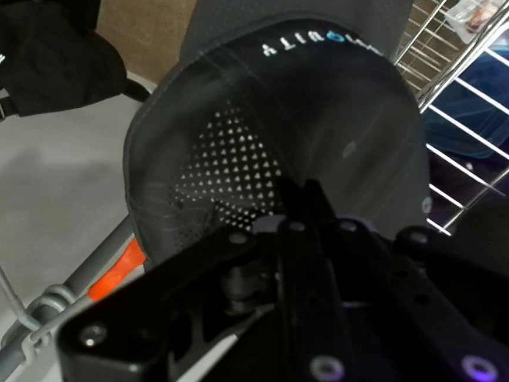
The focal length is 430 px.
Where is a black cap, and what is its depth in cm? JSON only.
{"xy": [27, 50], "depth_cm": 40.8}
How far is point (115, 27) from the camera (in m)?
1.435
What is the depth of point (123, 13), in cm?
140.5
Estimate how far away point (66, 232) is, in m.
0.853
